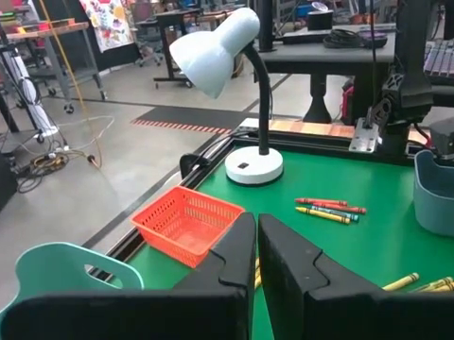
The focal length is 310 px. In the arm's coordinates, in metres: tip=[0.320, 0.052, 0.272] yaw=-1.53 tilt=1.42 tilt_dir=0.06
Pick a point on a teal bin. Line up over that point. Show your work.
Teal bin: pixel (50, 264)
Spot straight below the gripper: below the picture
Offset right in the picture ~ -0.241 m
Offset up in the picture ~ 0.176 m
Picture right, in the arm's axes = (cos(yaw), sin(yaw)) = (cos(-1.53), sin(-1.53)) = (0.041, -0.999)
Picture up, in the arm's axes = (-sin(yaw), cos(yaw)) = (0.999, 0.041)
Move = offset right * picture right + offset up * picture up = -0.241 * (0.041, -0.999) + 0.176 * (0.999, 0.041) = (0.166, 0.248) m
New position = tip + move = (0.320, 0.052) + (0.166, 0.248) = (0.486, 0.300) m
Length of the move = sqrt(0.166**2 + 0.248**2) = 0.298 m
Lined up to begin with (within 0.02 m)? 0.298 >= 0.02, so no
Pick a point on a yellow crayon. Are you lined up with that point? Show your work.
Yellow crayon: pixel (411, 278)
Spot straight below the gripper: below the picture
Offset right in the picture ~ 0.204 m
Offset up in the picture ~ 0.195 m
Picture right, in the arm's axes = (cos(yaw), sin(yaw)) = (cos(-1.53), sin(-1.53)) = (0.041, -0.999)
Picture up, in the arm's axes = (-sin(yaw), cos(yaw)) = (0.999, 0.041)
Move = offset right * picture right + offset up * picture up = 0.204 * (0.041, -0.999) + 0.195 * (0.999, 0.041) = (0.203, -0.196) m
New position = tip + move = (0.320, 0.052) + (0.203, -0.196) = (0.523, -0.144) m
Length of the move = sqrt(0.203**2 + (-0.196)**2) = 0.282 m
Lined up (within 0.02 m)? 0.282 >= 0.02, so no
